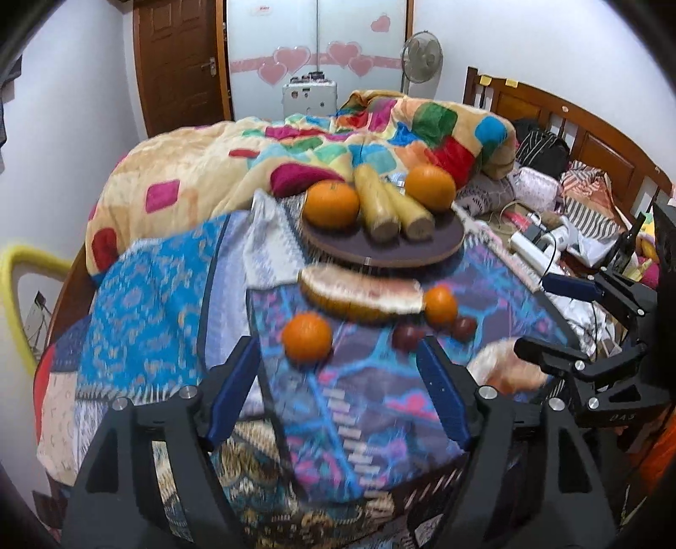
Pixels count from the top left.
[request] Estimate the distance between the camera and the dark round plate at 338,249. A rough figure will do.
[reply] 26cm.
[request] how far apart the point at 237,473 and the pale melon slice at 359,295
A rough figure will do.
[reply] 16cm.
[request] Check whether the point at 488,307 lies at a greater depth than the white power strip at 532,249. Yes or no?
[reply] No.
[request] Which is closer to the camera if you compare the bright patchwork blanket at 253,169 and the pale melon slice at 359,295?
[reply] The pale melon slice.
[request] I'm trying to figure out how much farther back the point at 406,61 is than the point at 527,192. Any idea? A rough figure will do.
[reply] 49cm.
